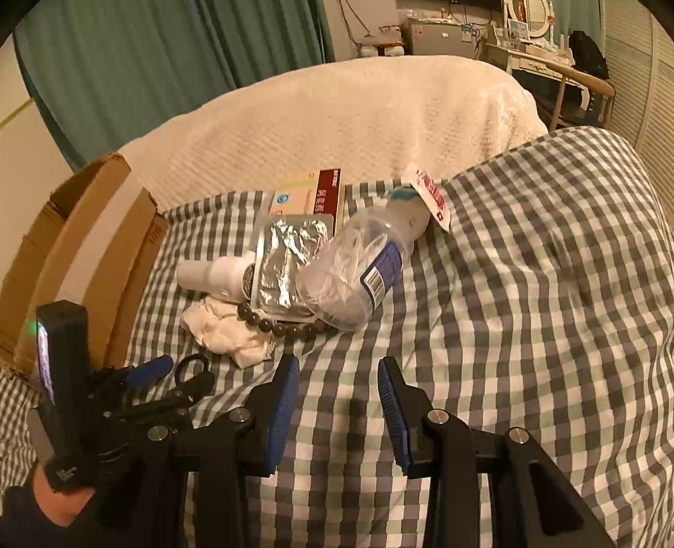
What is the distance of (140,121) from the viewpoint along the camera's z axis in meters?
1.00

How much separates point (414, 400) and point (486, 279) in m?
0.12

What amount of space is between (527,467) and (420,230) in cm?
20.1

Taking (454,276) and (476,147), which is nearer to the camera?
(454,276)

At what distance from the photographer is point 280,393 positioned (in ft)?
0.28

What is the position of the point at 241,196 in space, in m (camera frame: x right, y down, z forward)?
(-0.117, -0.096, 0.320)

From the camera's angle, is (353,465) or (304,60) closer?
(353,465)

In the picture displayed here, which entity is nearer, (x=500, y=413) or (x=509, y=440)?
(x=509, y=440)

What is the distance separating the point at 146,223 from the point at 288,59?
2.08 meters

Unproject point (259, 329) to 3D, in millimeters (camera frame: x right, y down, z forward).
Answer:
(-63, 44, 215)

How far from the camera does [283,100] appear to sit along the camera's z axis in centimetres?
37.6

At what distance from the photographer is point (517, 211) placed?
0.620ft

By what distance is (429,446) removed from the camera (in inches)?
2.57

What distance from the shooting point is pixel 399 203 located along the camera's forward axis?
0.22 m

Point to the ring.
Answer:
(192, 365)

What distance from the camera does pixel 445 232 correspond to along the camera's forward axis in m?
0.22

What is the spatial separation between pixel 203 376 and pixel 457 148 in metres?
0.38

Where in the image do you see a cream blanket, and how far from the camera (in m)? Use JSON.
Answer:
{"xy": [362, 119], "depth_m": 0.346}

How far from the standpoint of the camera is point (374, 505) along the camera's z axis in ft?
0.38
